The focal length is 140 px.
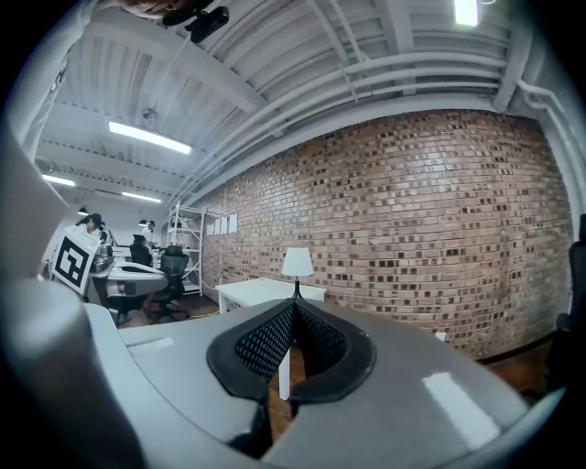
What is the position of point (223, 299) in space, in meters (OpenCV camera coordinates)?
(-0.655, 0.627, 1.094)

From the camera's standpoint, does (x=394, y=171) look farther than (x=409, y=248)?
Yes

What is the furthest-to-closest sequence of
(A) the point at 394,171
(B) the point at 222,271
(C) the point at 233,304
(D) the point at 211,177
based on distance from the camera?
(D) the point at 211,177, (B) the point at 222,271, (C) the point at 233,304, (A) the point at 394,171

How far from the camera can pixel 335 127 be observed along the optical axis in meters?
1.284

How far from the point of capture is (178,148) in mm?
1412

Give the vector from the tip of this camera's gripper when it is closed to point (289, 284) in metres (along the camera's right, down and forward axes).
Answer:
(-0.048, 0.482, 1.200)

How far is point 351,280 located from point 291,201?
99.5cm

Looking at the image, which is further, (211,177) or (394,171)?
(211,177)

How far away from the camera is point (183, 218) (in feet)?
8.587

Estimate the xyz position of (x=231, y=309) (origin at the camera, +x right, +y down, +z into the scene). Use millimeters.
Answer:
(-1024, 1253, 1893)

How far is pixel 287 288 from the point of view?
3.883 feet

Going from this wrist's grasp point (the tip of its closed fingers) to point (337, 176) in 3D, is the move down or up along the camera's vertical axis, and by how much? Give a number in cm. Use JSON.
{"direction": "up", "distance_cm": 57.7}

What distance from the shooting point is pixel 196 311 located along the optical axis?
5.873 ft

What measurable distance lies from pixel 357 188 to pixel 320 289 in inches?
37.64

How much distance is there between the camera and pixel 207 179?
2937 millimetres

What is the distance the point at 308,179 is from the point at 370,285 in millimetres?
1170

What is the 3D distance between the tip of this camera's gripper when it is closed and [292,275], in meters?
0.745

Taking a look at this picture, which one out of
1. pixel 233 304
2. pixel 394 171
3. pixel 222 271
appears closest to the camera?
pixel 394 171

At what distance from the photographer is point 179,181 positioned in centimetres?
310.3

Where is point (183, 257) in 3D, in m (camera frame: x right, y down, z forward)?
(-1.771, 0.430, 1.795)

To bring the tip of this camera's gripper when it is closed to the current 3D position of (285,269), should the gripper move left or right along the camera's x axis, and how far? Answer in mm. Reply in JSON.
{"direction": "left", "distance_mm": 59}

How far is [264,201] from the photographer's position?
1.743 metres

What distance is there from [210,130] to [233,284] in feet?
7.990

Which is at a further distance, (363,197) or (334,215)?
(334,215)

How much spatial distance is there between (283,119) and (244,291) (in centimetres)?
180.0

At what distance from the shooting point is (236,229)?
2.001 metres

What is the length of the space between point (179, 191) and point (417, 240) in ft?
16.522
